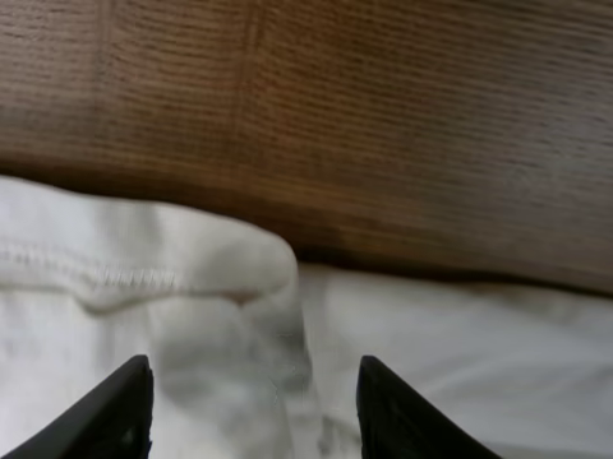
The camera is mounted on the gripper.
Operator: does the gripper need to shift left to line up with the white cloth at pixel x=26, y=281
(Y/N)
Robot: Y
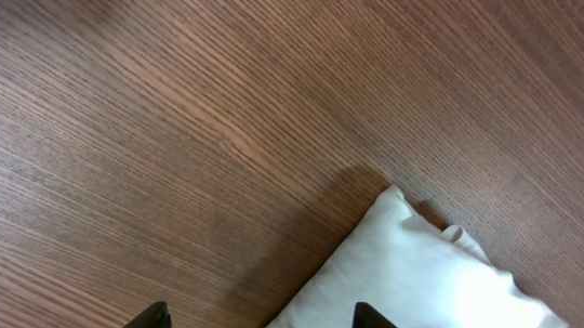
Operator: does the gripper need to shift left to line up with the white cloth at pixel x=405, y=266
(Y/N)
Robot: N
